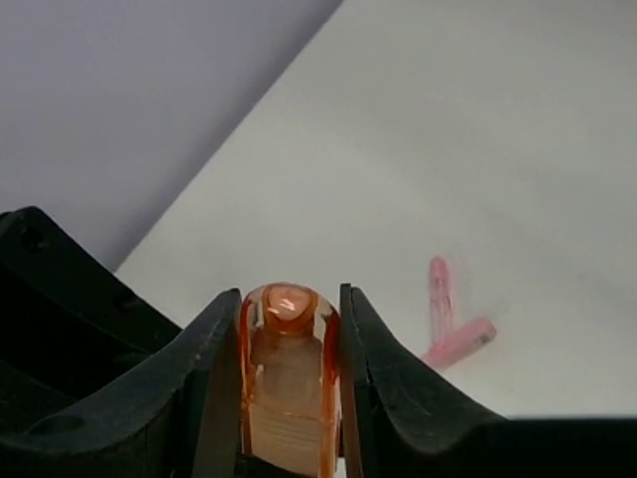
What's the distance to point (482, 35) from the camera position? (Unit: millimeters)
Approximately 585 mm
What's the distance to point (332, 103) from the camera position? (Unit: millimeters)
Approximately 665 mm
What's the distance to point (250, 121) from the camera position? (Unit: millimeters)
Approximately 740 mm
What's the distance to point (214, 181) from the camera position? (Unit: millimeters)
Approximately 724 mm
